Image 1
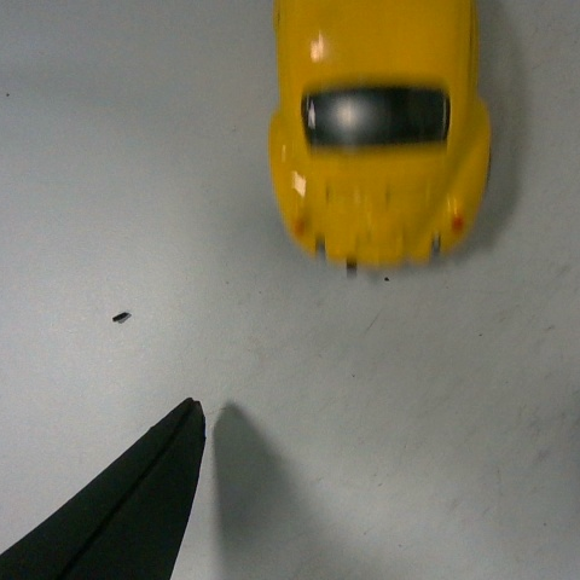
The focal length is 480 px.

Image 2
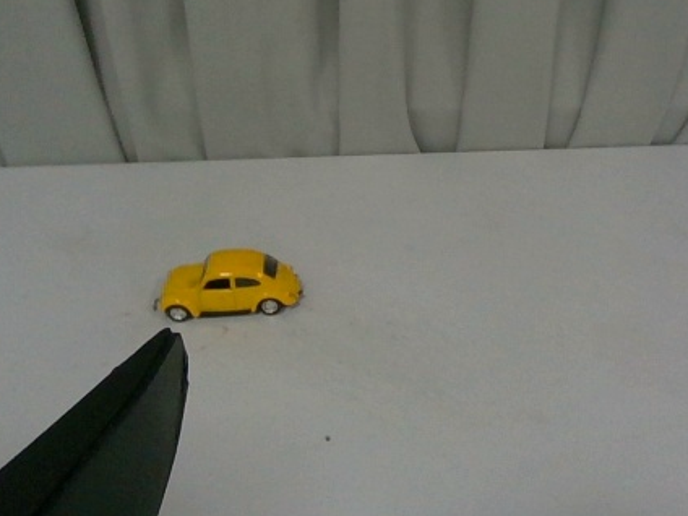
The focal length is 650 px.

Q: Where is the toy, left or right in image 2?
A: Left
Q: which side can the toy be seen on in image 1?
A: Right
